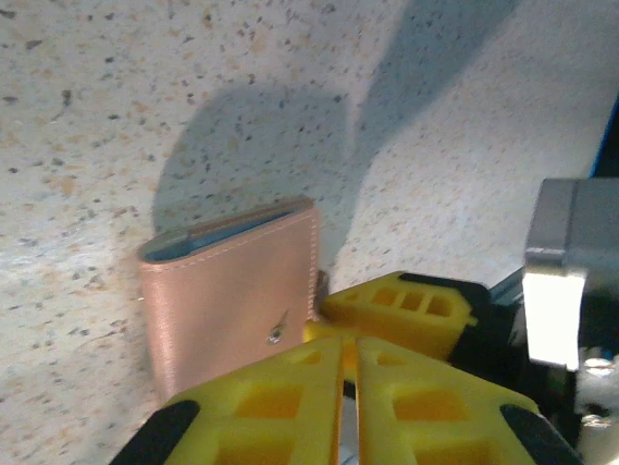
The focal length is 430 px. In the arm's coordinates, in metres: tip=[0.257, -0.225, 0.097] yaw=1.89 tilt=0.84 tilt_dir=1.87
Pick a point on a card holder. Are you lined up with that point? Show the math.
Card holder: at (230, 282)
Going straight down, the gripper lands at: (161, 224)
Offset right in the picture ≈ 0.011 m
Offset up in the picture ≈ -0.021 m
Picture right, in the arm's axes = (cos(yaw), sin(yaw)) = (cos(1.89), sin(1.89)) = (-0.314, 0.949)
Picture up, in the arm's axes = (-sin(yaw), cos(yaw)) = (-0.949, -0.314)
Move = offset right · picture right + offset up · picture up = 0.011 · (-0.314, 0.949) + (-0.021) · (-0.949, -0.314) = (0.016, 0.017) m
Target = tip + move = (0.257, -0.225) + (0.016, 0.017) = (0.273, -0.208) m
Length of the move = √(0.016² + 0.017²) = 0.023 m
Lined up (within 0.02 m)? 0.023 ≥ 0.02, so no
